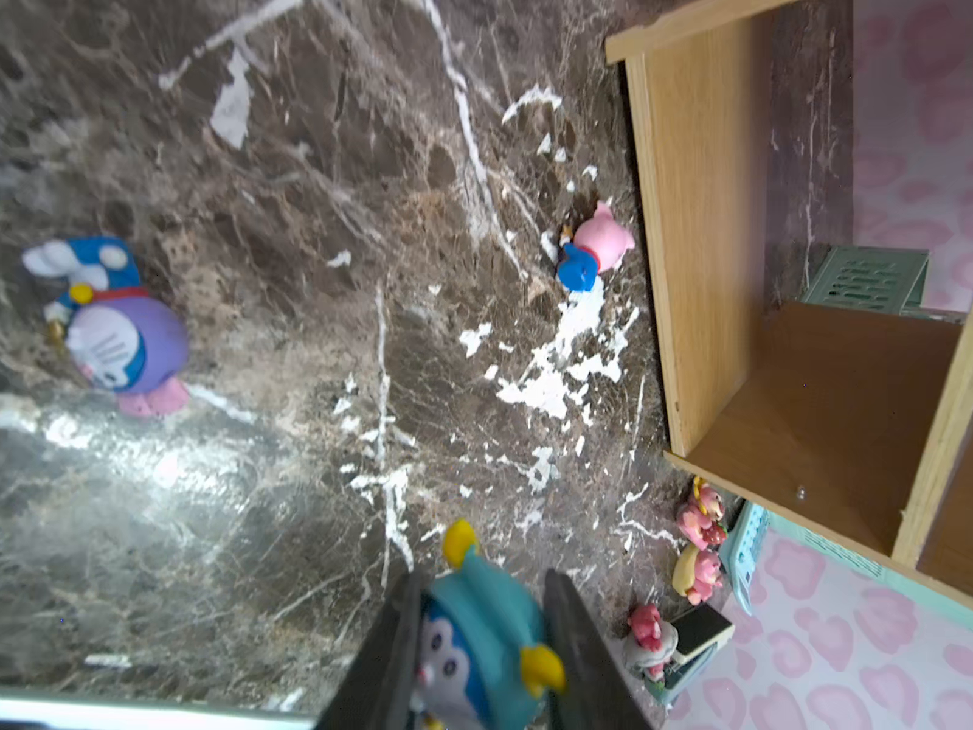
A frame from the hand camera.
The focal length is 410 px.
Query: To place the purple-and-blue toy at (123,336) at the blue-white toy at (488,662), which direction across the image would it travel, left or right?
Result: right
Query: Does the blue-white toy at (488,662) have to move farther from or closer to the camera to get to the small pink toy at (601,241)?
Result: farther
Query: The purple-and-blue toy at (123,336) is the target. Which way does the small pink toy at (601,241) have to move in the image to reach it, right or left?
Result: left
